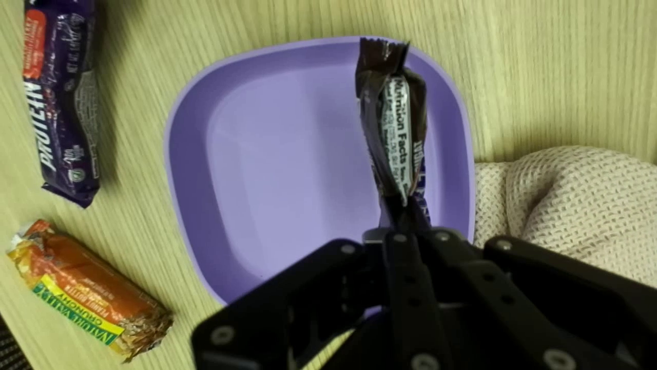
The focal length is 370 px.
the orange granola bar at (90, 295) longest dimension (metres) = 0.12
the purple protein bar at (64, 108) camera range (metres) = 0.22
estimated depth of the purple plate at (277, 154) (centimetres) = 25
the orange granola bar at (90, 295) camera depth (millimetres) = 265
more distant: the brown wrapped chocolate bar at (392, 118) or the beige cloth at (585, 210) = beige cloth
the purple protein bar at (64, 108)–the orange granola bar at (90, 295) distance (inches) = 5
